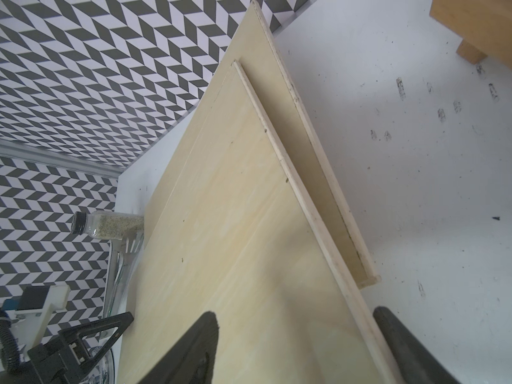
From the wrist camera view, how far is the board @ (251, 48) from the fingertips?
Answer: 7.6 in
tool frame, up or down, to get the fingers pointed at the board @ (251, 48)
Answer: up
